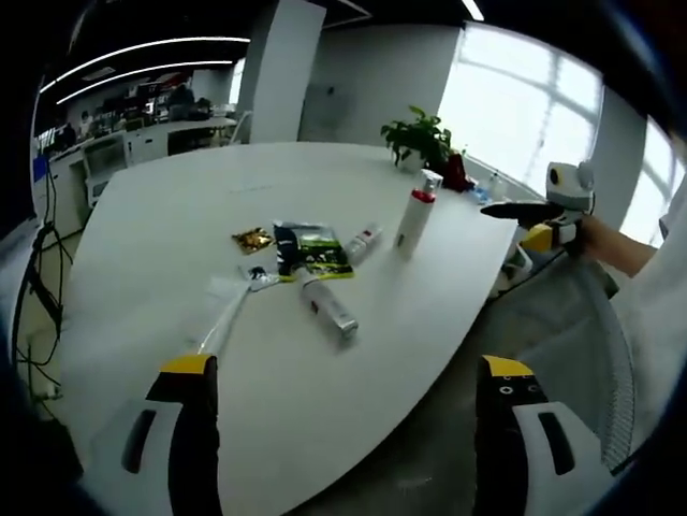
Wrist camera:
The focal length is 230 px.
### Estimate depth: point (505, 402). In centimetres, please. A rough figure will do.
6 centimetres.

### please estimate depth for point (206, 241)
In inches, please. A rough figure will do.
14 inches.

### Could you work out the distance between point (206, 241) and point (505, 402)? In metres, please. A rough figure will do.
0.43 metres.

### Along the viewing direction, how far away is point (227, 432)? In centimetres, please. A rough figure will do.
14 centimetres.

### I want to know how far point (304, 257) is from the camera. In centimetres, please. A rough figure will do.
36 centimetres.

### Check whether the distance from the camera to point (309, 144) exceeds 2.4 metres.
No.

